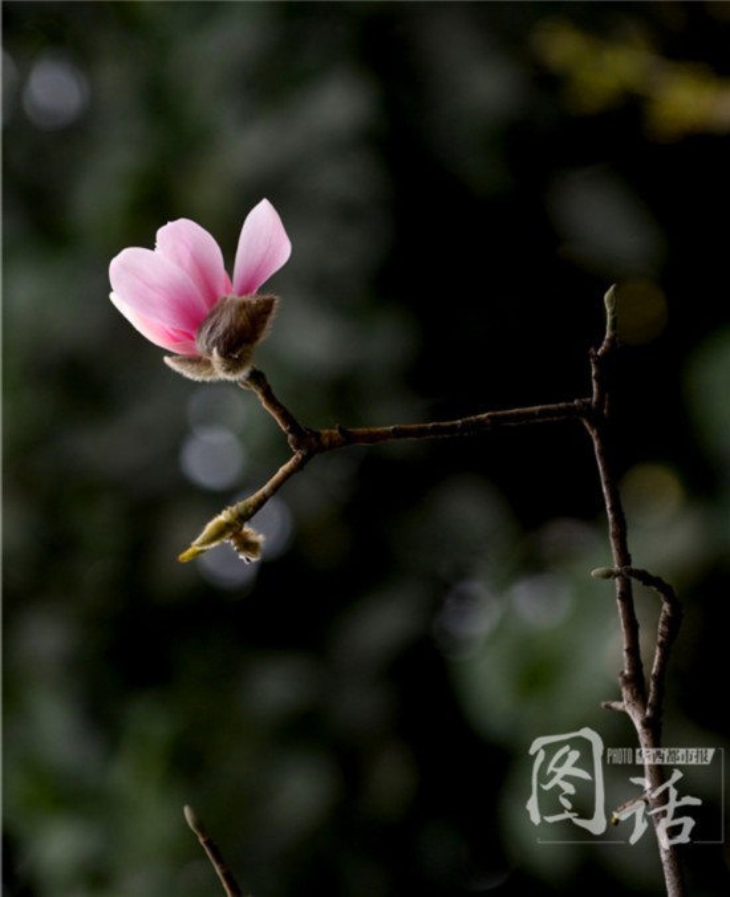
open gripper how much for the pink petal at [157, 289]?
18 mm
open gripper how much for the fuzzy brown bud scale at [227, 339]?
20 mm
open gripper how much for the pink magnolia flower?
53 mm
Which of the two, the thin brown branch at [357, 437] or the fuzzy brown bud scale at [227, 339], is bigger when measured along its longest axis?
the thin brown branch
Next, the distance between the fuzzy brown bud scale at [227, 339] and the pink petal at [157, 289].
27 mm
